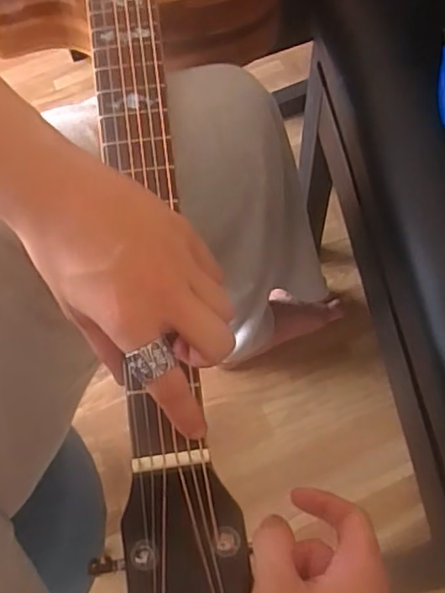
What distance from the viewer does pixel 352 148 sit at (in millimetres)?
627

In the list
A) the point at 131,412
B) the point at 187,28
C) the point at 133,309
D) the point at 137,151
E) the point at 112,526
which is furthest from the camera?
the point at 112,526

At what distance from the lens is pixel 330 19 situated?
636 mm

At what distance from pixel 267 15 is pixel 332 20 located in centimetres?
11.3

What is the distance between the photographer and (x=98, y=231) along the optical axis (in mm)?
300

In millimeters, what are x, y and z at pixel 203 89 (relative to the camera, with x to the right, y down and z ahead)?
(-15, -160, 469)

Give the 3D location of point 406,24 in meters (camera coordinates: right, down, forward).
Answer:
(0.176, -0.260, 0.591)

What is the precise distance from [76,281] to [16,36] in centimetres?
38.2

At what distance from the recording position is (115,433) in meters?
0.87

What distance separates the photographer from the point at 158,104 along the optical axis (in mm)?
433

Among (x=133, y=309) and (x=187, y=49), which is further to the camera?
(x=187, y=49)

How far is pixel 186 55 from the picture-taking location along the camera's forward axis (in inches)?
21.40

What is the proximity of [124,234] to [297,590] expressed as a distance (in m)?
0.19

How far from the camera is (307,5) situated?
664mm

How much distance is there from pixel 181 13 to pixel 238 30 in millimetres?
61

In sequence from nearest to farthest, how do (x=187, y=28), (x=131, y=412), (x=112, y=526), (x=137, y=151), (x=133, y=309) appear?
(x=133, y=309)
(x=131, y=412)
(x=137, y=151)
(x=187, y=28)
(x=112, y=526)

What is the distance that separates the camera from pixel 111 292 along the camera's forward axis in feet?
0.97

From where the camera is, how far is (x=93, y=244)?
29.9cm

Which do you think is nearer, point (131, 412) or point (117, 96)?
point (131, 412)

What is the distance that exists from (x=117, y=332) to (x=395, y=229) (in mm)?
321

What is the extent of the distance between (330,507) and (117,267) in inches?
7.54

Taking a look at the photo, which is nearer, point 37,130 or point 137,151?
point 37,130

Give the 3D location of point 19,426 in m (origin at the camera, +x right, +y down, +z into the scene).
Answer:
(-0.147, 0.094, 0.433)
